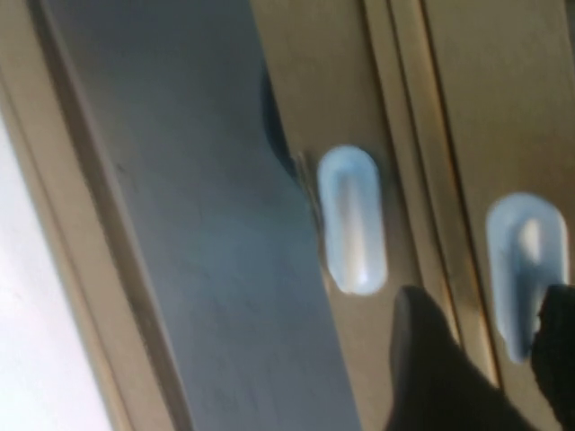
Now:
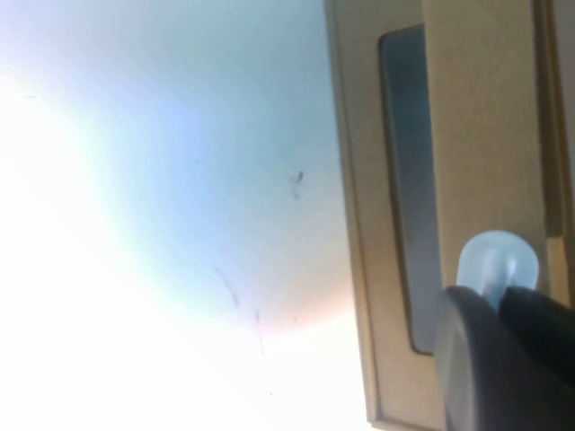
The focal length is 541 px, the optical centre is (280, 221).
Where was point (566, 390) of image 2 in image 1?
on the gripper
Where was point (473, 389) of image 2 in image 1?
on the gripper
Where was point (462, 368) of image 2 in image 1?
on the gripper
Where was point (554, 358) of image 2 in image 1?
on the gripper
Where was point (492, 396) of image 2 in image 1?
on the gripper
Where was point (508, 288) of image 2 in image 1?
moved
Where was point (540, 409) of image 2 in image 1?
on the gripper
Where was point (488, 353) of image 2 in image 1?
on the gripper
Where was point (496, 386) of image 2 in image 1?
on the gripper
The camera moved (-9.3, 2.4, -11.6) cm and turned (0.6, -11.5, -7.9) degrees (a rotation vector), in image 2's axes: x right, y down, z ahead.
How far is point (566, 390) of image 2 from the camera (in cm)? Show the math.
Match in image 1: it moves with the camera, so can't triangulate
Estimated depth ≈ 6.9 cm
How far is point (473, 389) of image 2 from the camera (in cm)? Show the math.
Match in image 1: it moves with the camera, so can't triangulate
Estimated depth ≈ 7.0 cm
